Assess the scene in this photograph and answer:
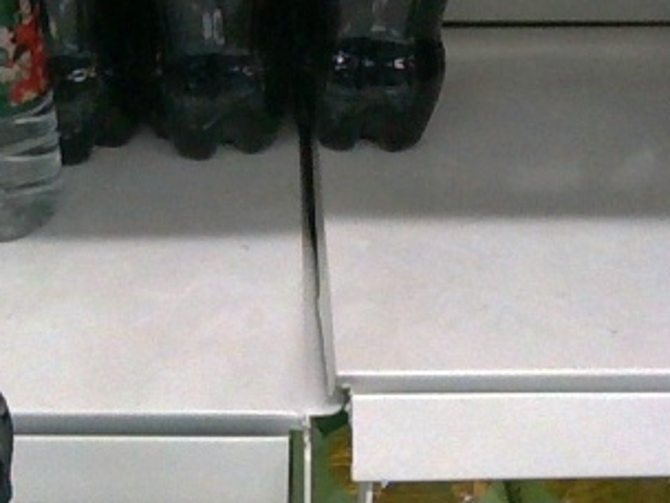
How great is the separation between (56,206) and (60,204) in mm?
12

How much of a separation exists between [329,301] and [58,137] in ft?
0.504

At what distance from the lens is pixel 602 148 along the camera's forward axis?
1.524 ft

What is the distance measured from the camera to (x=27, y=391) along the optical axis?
313mm

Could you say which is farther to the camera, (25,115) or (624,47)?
(624,47)

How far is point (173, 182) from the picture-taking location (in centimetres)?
43.9

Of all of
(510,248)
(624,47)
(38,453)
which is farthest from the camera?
(624,47)

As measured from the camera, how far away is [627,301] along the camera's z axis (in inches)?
13.77

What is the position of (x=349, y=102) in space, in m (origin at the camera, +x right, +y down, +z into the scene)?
(0.007, -0.074, 0.438)

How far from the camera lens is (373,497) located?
1.113ft

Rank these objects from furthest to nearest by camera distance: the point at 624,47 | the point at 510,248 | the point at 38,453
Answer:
1. the point at 624,47
2. the point at 510,248
3. the point at 38,453

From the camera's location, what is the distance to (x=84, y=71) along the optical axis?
0.423m

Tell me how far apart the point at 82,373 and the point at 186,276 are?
7.0 cm

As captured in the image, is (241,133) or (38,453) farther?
(241,133)

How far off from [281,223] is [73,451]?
0.150 m

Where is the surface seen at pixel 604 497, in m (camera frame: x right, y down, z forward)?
(0.116, 0.106, 0.393)

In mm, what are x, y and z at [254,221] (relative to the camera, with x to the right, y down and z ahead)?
(-38, -14, 413)

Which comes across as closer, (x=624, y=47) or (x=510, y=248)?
(x=510, y=248)

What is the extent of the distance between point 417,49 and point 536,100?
111 mm

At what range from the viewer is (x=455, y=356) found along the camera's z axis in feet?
1.037

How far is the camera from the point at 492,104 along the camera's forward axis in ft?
1.665

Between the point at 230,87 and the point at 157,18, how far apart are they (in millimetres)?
49

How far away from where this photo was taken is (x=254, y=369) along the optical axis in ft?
1.077
